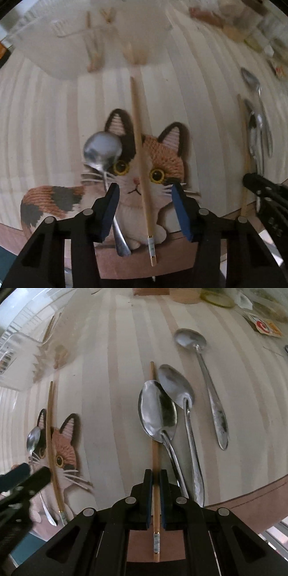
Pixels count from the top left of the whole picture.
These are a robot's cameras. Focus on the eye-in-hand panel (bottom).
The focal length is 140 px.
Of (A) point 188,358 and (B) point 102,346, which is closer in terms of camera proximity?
(A) point 188,358

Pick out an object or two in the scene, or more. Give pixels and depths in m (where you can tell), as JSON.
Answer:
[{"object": "wooden chopstick", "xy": [156, 454], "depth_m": 0.122}, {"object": "packet", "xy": [267, 327]}, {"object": "striped table", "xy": [121, 361], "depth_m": 0.144}, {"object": "large spoon", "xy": [157, 411], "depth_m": 0.112}, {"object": "clear plastic container", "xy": [8, 354]}]

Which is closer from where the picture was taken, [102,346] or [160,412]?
[160,412]

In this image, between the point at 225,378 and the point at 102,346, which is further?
the point at 102,346

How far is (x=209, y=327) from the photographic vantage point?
13.1 cm

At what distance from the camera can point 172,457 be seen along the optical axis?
11.9 centimetres

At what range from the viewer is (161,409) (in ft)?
0.371

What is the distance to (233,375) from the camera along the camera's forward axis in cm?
12.1

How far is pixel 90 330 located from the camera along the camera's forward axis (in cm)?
16.1

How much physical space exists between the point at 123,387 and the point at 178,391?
58 mm

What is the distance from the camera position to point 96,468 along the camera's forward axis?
0.136 meters

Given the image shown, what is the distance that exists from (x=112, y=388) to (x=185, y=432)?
90 millimetres

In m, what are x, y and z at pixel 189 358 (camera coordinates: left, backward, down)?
(-0.049, -0.131, -0.083)

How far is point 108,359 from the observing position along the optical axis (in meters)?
0.147

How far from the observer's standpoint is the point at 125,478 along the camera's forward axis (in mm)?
130

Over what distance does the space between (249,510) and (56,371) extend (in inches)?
12.66

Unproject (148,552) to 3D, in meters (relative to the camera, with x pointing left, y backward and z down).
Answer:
(-0.001, -0.117, 0.143)

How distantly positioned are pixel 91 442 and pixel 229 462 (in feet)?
0.476
